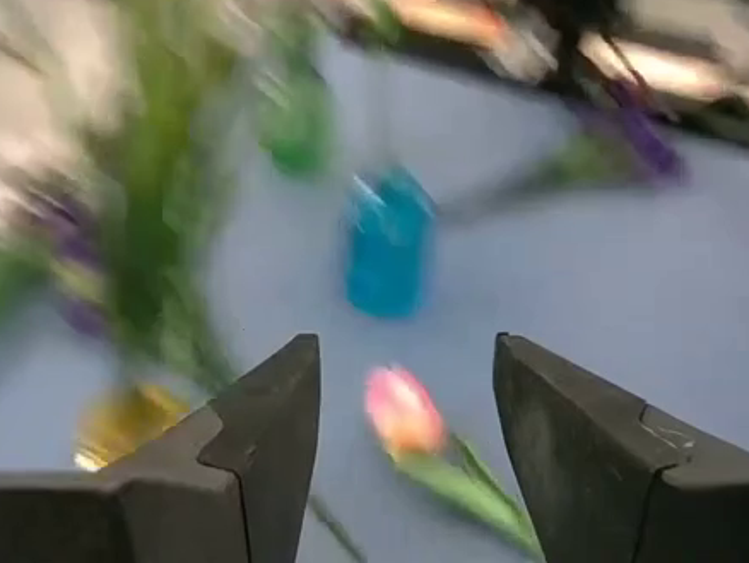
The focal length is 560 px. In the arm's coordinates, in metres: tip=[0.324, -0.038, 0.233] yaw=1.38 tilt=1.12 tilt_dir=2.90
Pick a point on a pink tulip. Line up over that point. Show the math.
Pink tulip: at (402, 413)
Going straight down, the gripper lands: below the picture
Offset right in the picture ≈ 0.036 m
Offset up in the picture ≈ 0.100 m
Picture right, in the arm's axes = (cos(yaw), sin(yaw)) = (cos(1.38), sin(1.38)) = (0.190, 0.982)
Picture up, in the arm's axes = (-sin(yaw), cos(yaw)) = (-0.982, 0.190)
Move = offset right · picture right + offset up · picture up = 0.036 · (0.190, 0.982) + 0.100 · (-0.982, 0.190) = (-0.091, 0.054) m
New position = tip + move = (0.324, -0.038) + (-0.091, 0.054) = (0.233, 0.016) m
Distance to move = √((-0.091)² + 0.054²) = 0.106 m
Already lined up (within 0.02 m)? 0.106 ≥ 0.02, so no
